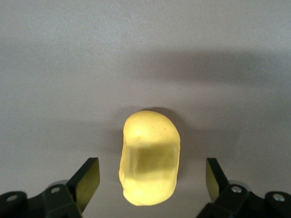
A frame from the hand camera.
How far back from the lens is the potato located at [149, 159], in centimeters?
16 centimeters
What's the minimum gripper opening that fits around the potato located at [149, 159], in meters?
0.05 meters
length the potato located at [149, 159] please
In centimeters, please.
8 centimeters
